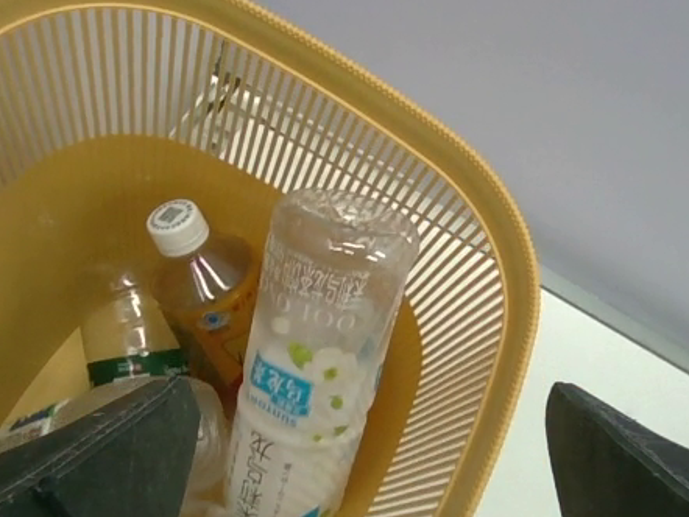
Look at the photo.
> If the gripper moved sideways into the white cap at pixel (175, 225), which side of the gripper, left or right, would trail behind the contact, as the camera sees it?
right
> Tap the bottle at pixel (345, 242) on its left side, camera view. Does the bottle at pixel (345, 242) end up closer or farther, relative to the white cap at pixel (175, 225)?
farther
